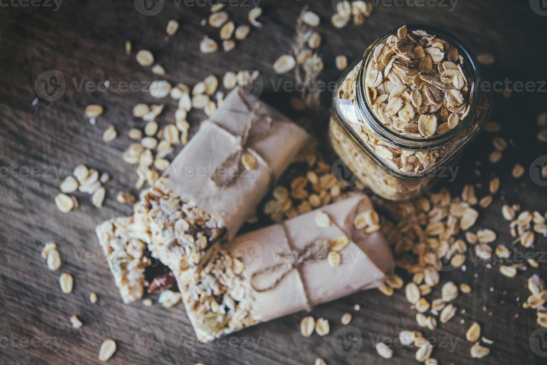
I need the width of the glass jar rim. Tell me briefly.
About 6.1 centimeters across.

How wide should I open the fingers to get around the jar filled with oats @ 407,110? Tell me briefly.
Approximately 7.1 centimeters.

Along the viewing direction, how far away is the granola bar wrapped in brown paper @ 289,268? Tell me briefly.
Estimated at 34.3 centimeters.

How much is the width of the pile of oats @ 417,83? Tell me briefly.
Close to 5.4 centimeters.

